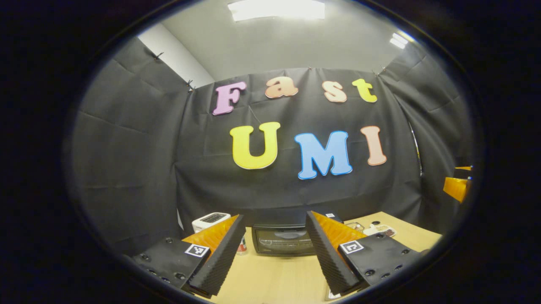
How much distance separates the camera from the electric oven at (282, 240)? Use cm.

Somewhere near 42.8 centimetres.

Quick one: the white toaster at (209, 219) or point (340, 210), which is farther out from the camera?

Looks like point (340, 210).

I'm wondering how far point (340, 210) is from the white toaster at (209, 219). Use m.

That's roughly 0.791 metres.

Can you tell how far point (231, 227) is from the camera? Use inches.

Roughly 4.4 inches.

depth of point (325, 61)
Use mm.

Its depth is about 1876 millimetres.

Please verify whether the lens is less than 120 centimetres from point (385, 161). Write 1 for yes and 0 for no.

1

